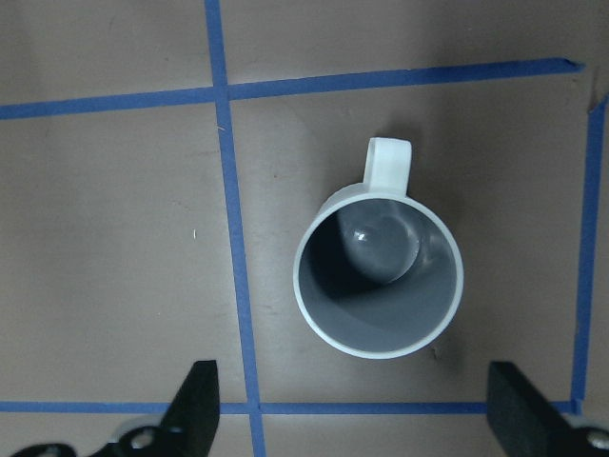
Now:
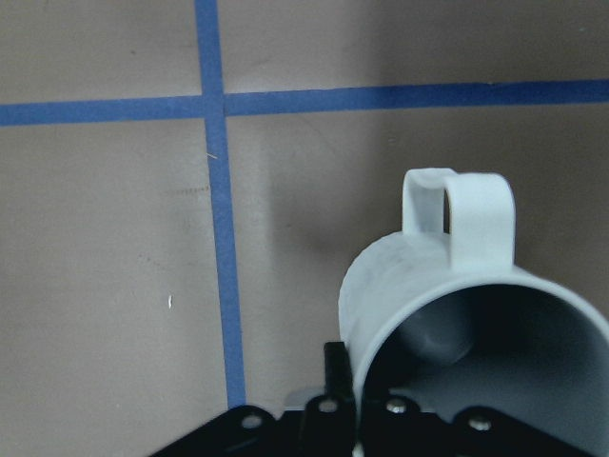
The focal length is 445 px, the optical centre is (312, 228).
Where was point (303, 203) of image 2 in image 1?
[284, 159]
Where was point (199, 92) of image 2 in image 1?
[211, 85]
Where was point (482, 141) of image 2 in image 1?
[406, 110]
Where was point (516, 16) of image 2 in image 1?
[422, 23]
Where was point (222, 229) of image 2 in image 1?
[229, 180]
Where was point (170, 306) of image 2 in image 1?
[195, 237]
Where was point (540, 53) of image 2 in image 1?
[441, 47]
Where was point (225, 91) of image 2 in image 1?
[229, 83]
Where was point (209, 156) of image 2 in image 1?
[219, 128]
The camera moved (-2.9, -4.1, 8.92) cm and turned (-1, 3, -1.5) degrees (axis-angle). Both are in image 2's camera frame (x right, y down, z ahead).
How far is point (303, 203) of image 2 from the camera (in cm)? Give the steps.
Same point in image 1: (284, 159)
Lens distortion: small
Corrected for the turn = (284, 159) rotated by (1, -3, 1.5) degrees = (262, 150)
Parallax in y = 150 - 203 = -53 px
Pixels from centre = 150 - 228 = -78 px
Depth = (focal length · move down - pixels from centre · move ahead) / parallax = (445 · (-4.1) - (-78) · 8.92) / (-53) = (-1824.5 - (-695.76)) / (-53) = -1128.74 / (-53) = 21.3 cm
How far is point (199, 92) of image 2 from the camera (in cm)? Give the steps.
Same point in image 1: (211, 85)
Lens distortion: small
Corrected for the turn = (211, 85) rotated by (1, -3, 1.5) degrees = (189, 71)
Parallax in y = 71 - 92 = -21 px
Pixels from centre = 71 - 228 = -157 px
Depth = (focal length · move down - pixels from centre · move ahead) / parallax = (445 · (-4.1) - (-157) · 8.92) / (-21) = (-1824.5 - (-1400.44)) / (-21) = -424.06 / (-21) = 20.2 cm
